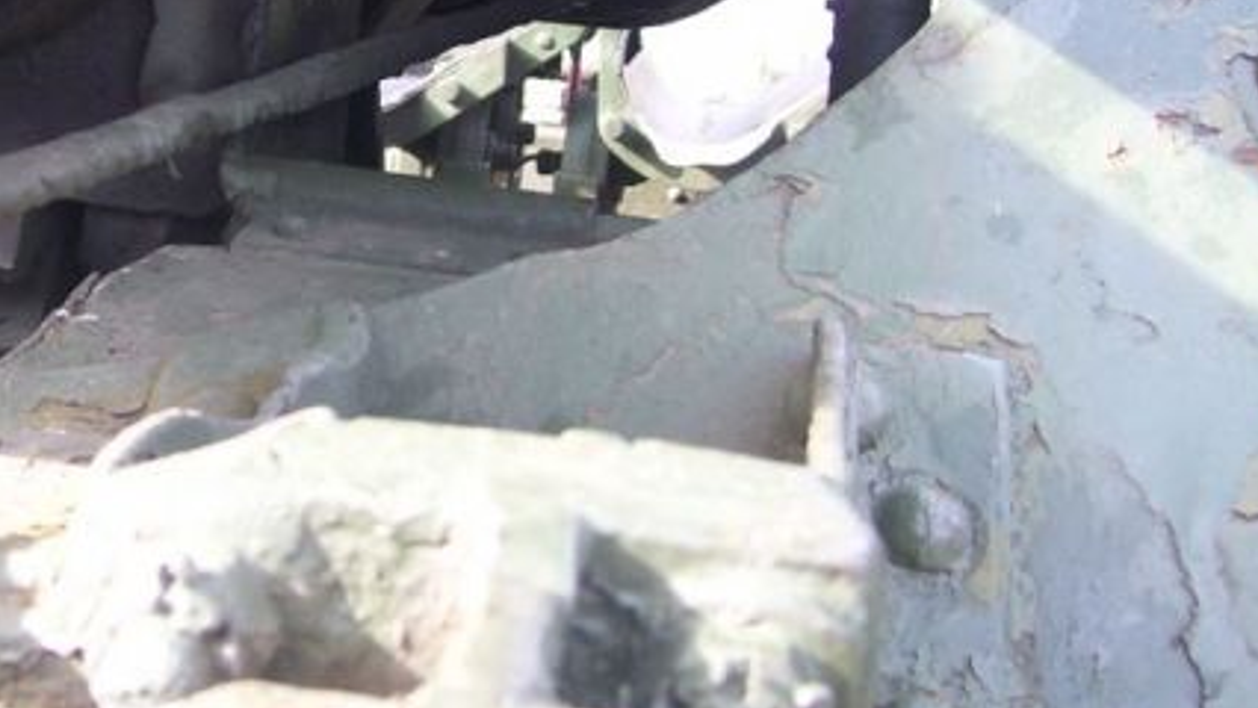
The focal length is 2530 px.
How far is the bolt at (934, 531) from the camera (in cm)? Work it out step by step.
Edges: (876, 525), (981, 525)
Actual span ≈ 3.2 cm
Apparent span = 981 - 876 = 105 px
Distance = focal length · actual span / apparent span = 2530 · 3.2 / 105 = 77.1 cm
